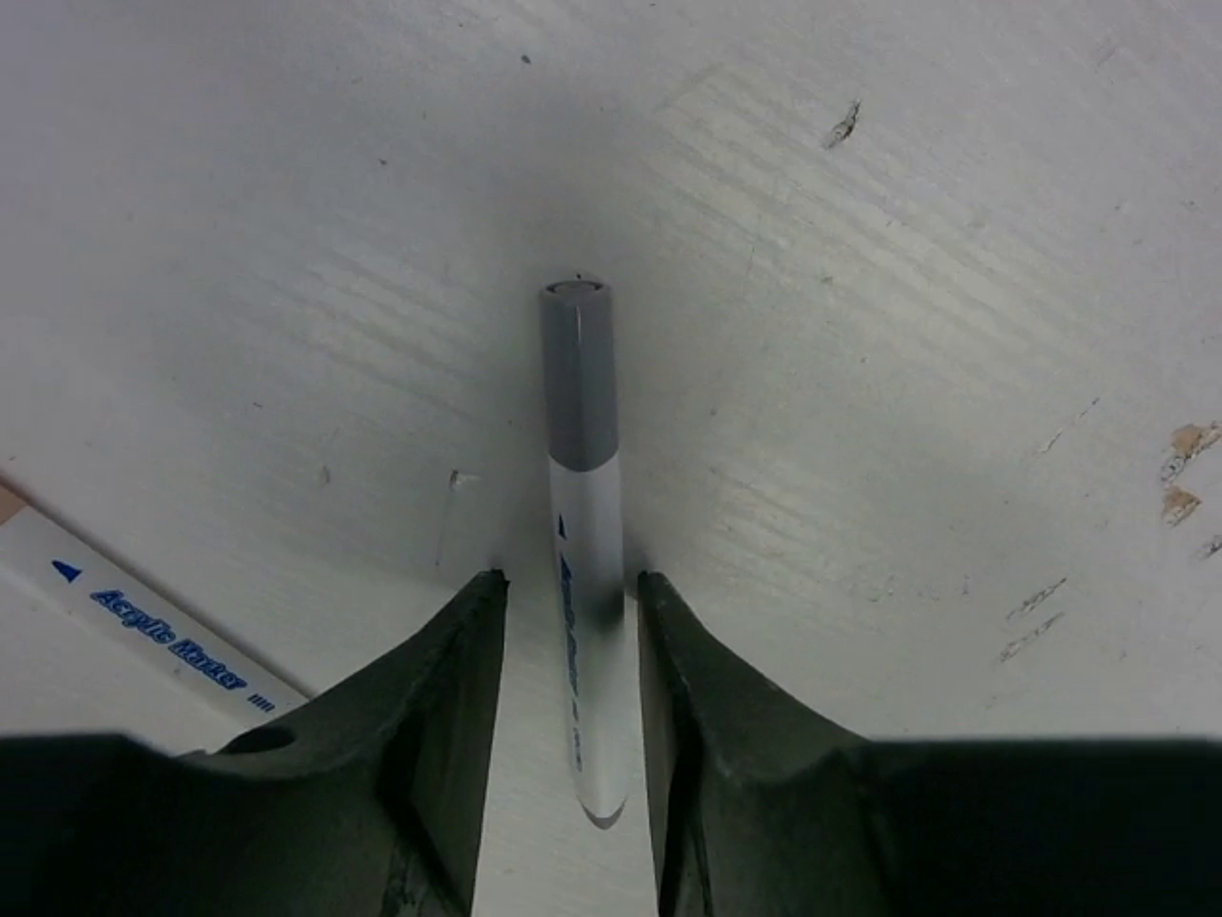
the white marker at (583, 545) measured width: 1.3 cm.
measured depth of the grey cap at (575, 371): 12.3 cm.
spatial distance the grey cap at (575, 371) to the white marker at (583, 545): 3.4 cm.
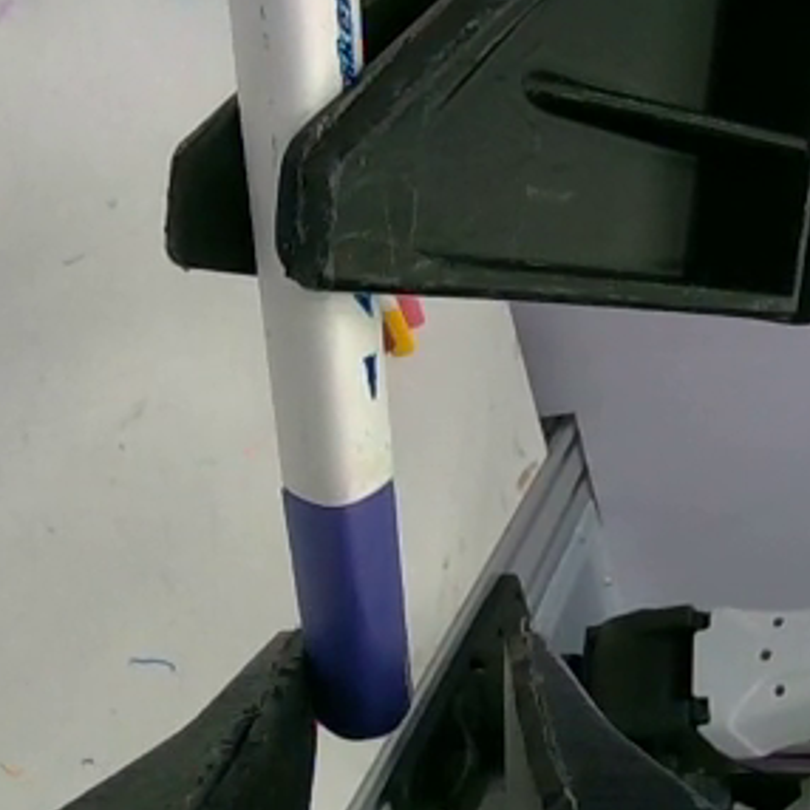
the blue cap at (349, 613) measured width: 1.2 cm.
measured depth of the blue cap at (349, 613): 12.6 cm.
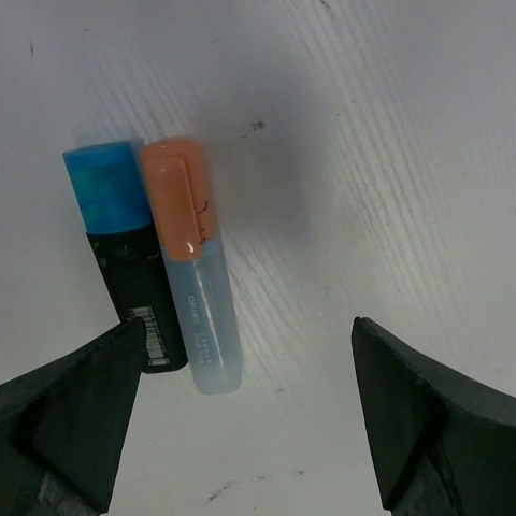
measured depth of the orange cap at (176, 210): 15.9 cm.
